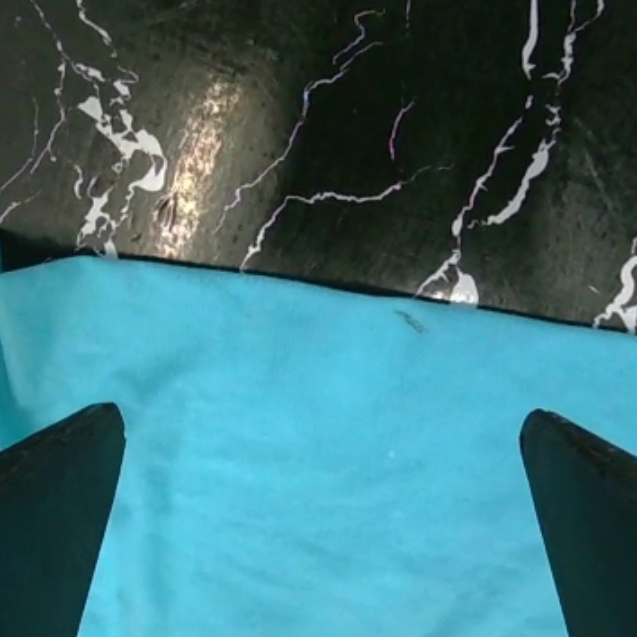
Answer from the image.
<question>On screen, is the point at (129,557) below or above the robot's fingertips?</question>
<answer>Below.</answer>
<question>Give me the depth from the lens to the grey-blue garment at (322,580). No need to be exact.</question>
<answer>Approximately 0.25 m.</answer>
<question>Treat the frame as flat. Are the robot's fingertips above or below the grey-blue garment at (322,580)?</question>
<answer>Above.</answer>
